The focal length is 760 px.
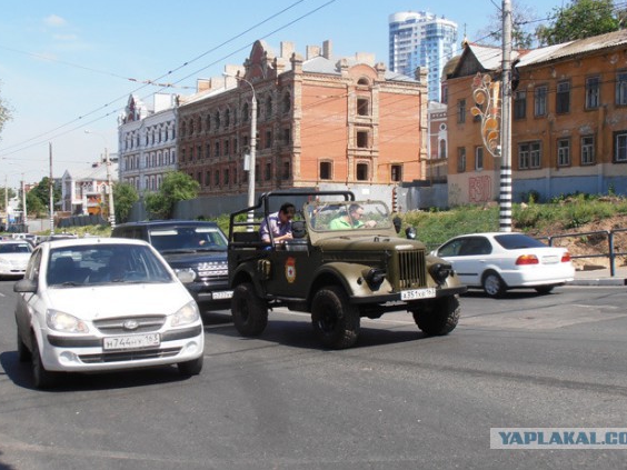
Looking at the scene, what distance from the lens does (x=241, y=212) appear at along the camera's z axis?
12.5 metres

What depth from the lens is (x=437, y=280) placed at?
1020 centimetres

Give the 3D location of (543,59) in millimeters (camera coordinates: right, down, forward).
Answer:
(13001, -9949, 43100)

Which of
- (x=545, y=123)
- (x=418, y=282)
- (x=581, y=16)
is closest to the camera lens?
(x=418, y=282)

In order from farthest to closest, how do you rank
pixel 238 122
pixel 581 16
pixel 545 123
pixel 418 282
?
pixel 238 122
pixel 581 16
pixel 545 123
pixel 418 282

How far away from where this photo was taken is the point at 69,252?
921 centimetres

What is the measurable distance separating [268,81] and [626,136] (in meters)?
32.7

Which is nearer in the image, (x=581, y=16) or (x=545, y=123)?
(x=545, y=123)

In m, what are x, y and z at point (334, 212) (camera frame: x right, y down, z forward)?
(0.30, -0.32, 11.10)

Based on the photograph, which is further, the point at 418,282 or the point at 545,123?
the point at 545,123

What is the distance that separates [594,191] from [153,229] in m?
30.8

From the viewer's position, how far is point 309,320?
46.1 ft

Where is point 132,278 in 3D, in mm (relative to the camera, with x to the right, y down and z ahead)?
(-2102, 504, 8920)

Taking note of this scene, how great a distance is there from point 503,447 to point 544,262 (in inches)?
454

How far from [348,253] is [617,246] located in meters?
18.8

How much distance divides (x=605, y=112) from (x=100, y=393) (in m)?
37.0

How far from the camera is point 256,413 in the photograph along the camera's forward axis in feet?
22.6

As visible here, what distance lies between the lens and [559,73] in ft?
137

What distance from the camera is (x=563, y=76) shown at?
4172 centimetres

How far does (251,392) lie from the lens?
25.5 ft

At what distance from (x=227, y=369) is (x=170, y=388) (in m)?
1.13

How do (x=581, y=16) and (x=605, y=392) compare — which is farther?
(x=581, y=16)

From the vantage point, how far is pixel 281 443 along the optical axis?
592cm
